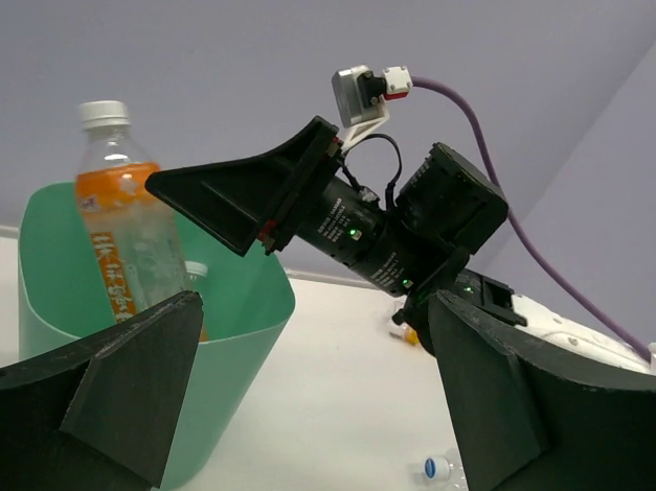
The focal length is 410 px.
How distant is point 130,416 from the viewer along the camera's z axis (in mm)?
96

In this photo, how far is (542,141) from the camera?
2.997 ft

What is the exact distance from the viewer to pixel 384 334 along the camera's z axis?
32.62 inches

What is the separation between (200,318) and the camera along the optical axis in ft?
0.495

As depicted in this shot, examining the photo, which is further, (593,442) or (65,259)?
(65,259)

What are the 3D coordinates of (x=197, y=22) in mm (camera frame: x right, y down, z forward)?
(-187, -319, 588)

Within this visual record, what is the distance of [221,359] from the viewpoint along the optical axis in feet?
1.005

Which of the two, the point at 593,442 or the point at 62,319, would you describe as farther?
the point at 62,319

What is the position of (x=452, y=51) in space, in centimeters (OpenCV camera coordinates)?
(22.2, -34.6, 73.0)

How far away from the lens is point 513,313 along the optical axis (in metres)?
0.307

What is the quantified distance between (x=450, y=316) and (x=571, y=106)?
0.954 m

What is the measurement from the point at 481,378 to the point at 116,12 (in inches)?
25.80

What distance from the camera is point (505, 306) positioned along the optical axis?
31.7cm

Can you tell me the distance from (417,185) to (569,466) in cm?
24.0

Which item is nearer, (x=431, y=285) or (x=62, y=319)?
(x=431, y=285)

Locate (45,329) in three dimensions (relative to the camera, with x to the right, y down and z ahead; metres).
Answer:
(-0.172, 0.051, 0.248)

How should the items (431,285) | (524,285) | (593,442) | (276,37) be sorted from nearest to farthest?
(593,442)
(431,285)
(276,37)
(524,285)

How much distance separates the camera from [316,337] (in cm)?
73.3

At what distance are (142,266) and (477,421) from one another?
0.822ft

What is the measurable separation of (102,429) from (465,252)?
259 millimetres

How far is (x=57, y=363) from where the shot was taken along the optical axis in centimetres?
8.2

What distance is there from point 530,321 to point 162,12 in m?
0.601

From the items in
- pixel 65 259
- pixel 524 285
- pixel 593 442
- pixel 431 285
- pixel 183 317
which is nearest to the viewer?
pixel 593 442
